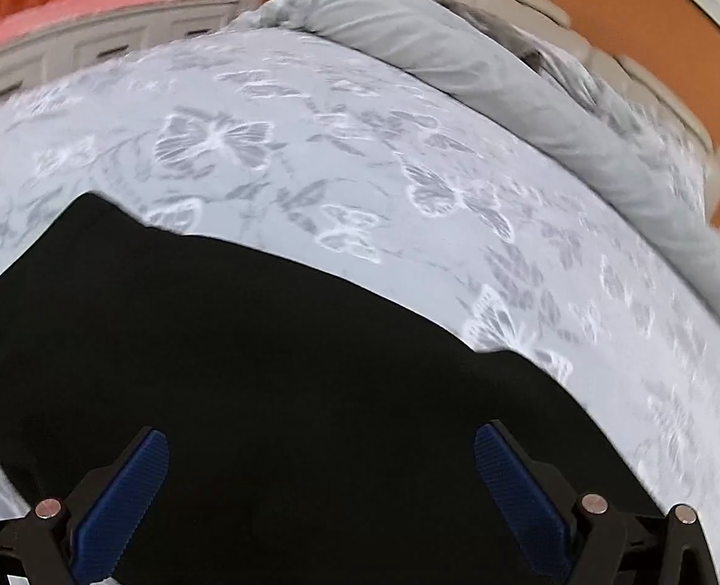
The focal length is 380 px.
Query: I'd like to know which is nearer the camera: the spot at pixel 132,571 or the spot at pixel 631,390.
Result: spot at pixel 132,571
Query: Please give distance of the spot at pixel 234,164 from the spot at pixel 231,193. Answer in cm. Number only.
Result: 4.6
Query: Tell me which of the spot at pixel 322,280 and the spot at pixel 234,164 sits nearer to the lens.
Result: spot at pixel 322,280
